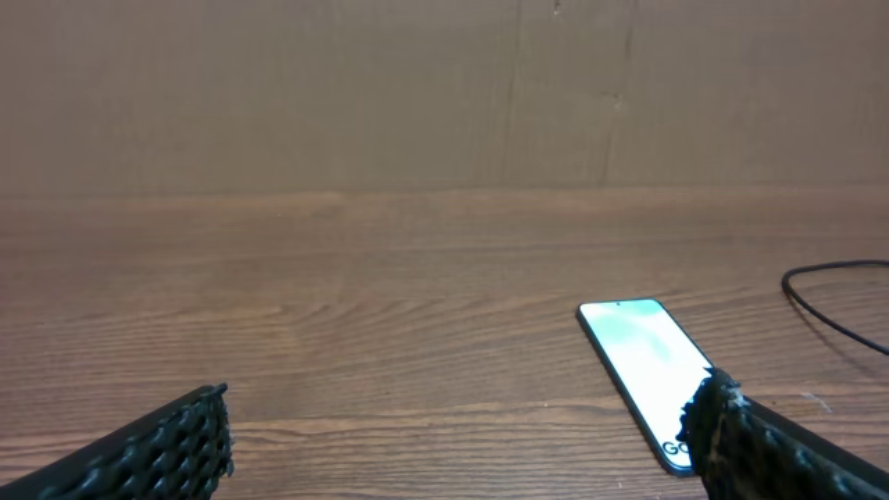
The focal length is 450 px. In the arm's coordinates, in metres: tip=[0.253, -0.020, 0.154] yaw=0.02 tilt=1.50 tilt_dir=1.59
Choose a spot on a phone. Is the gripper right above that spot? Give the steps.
Phone: pixel (656, 363)
Where the gripper would land: below the picture
Offset right in the picture: about 0.162 m
Offset up in the picture: about 0.179 m
Picture right, in the arm's axes = (cos(yaw), sin(yaw)) = (cos(0.02), sin(0.02)) = (1.000, 0.020)
Picture up, in the arm's axes = (-sin(yaw), cos(yaw)) = (-0.020, 1.000)
Move = offset right * picture right + offset up * picture up = 0.162 * (1.000, 0.020) + 0.179 * (-0.020, 1.000) = (0.158, 0.182) m
Target = tip + move = (0.253, -0.020) + (0.158, 0.182) = (0.411, 0.162) m
Distance to move = sqrt(0.158^2 + 0.182^2) = 0.241 m
Lined up (within 0.02 m)? 0.241 >= 0.02, so no
